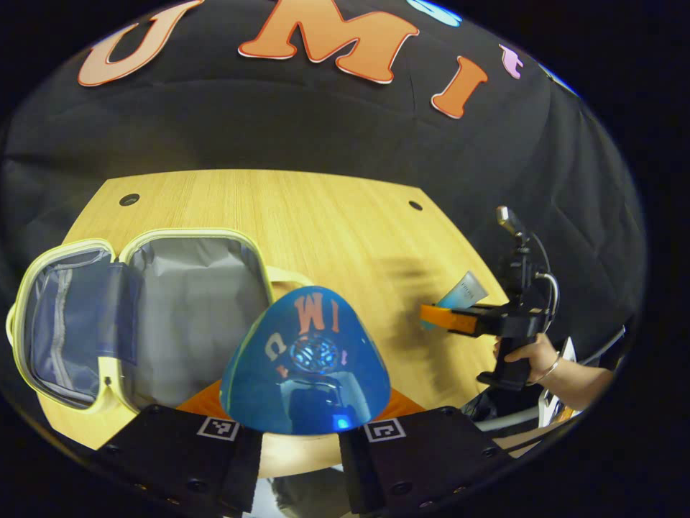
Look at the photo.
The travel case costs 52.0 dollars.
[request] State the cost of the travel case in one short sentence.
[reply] The travel case costs 52.0 dollars.
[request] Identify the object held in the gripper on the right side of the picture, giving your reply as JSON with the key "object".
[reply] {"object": "light blue and white squeeze tube"}
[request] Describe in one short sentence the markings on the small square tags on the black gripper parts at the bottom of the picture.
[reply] The tags have black-and-white blocky square patterns, like fiducial markers.
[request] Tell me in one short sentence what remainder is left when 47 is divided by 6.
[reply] The remainder is 5.
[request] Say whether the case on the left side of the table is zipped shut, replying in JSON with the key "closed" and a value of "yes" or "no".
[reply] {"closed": "no"}
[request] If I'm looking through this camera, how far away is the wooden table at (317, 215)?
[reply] about 52 cm
